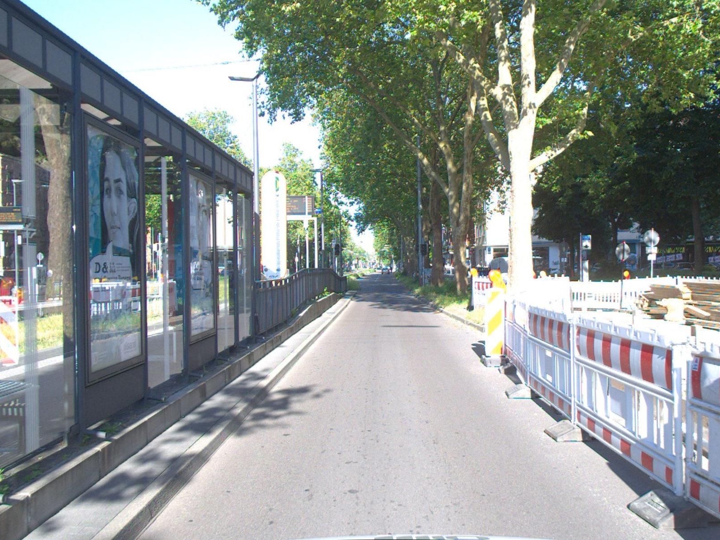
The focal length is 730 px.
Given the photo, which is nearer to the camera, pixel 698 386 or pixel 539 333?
pixel 698 386

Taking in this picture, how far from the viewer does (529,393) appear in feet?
28.4

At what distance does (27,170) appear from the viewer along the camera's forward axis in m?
4.37

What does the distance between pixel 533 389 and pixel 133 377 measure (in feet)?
15.8

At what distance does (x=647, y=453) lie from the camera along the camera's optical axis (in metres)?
5.13

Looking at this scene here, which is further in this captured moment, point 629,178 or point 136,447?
point 629,178

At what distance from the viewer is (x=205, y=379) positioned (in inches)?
320

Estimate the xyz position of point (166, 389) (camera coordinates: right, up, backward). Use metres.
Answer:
(-1.96, -1.15, -7.49)

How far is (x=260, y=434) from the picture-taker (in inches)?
269

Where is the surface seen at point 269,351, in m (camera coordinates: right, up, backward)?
(-1.52, -1.31, -12.36)

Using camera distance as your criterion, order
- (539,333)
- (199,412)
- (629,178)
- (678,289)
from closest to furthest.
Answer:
(199,412) < (539,333) < (678,289) < (629,178)

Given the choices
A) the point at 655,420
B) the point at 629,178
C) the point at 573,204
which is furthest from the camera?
the point at 573,204

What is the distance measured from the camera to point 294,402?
846 centimetres

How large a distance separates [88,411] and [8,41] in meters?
2.36

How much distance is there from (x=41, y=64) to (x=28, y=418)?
2.14 meters

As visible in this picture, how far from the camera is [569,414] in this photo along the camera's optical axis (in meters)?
7.49

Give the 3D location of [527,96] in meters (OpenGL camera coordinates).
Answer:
(3.94, 3.89, -16.96)

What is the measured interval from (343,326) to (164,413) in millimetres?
13204

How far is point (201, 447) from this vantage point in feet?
19.6

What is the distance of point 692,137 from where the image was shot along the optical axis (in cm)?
3477

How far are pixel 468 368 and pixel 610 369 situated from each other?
17.7 feet

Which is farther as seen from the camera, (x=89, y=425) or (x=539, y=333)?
(x=539, y=333)

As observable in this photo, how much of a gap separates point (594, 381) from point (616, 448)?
58cm
